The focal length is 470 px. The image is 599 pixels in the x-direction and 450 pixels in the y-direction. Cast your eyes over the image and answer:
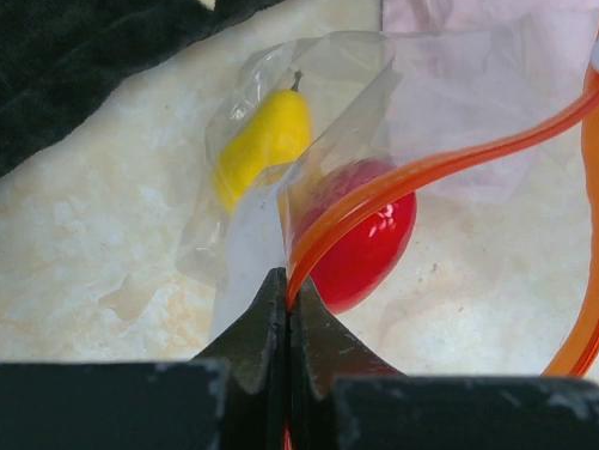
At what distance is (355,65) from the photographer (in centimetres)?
35.1

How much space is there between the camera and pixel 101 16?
0.848 ft

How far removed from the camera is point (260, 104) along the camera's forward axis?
1.044 feet

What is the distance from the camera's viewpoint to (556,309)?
1.195 ft

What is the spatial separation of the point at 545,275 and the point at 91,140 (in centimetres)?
35.9

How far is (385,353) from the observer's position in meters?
0.352

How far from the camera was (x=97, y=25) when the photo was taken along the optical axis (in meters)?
0.262

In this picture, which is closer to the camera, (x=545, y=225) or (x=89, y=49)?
(x=89, y=49)

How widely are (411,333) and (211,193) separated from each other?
0.602ft

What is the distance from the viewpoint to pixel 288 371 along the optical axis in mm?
95

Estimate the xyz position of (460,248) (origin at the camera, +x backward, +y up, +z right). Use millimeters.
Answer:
(-360, -18, 123)

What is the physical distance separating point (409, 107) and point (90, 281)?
0.269 metres

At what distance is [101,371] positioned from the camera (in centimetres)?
3.4

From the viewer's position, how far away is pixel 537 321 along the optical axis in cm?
36.3

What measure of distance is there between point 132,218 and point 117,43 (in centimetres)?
12.2

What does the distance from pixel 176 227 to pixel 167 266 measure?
29mm

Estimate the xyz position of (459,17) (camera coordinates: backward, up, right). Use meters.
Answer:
(-0.315, 0.140, 0.108)

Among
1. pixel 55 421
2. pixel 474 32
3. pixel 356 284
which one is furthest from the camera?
pixel 474 32

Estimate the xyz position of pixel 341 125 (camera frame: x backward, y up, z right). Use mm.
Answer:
(-351, 75, 31)

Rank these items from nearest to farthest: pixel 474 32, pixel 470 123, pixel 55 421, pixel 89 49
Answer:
1. pixel 55 421
2. pixel 89 49
3. pixel 474 32
4. pixel 470 123

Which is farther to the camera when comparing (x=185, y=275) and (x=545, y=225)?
(x=545, y=225)

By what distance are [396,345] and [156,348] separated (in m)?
0.178

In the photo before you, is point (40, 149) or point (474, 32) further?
point (474, 32)
